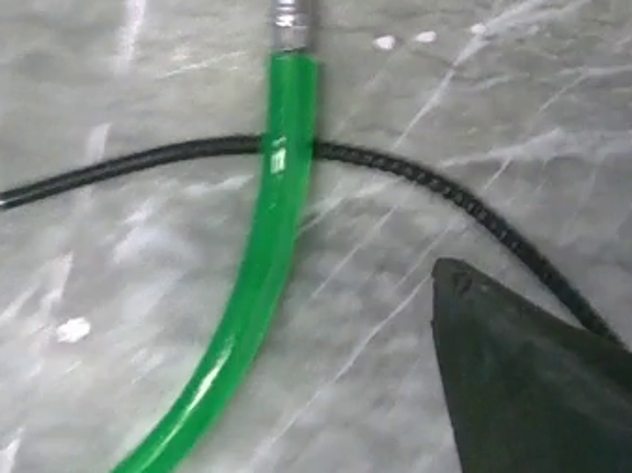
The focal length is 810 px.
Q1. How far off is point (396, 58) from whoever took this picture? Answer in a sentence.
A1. Seen from the camera, point (396, 58) lies at a depth of 21.7cm.

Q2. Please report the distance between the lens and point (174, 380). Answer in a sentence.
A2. Relative to the camera, point (174, 380) sits at a depth of 23.6cm.

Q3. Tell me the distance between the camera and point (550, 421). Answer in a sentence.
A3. From the look of it, point (550, 421) is 9.7cm from the camera.

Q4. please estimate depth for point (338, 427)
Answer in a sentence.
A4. From where the picture was taken, point (338, 427) is about 23.4cm away.

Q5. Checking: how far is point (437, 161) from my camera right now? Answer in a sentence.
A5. From the viewpoint of this photo, point (437, 161) is 22.1cm away.

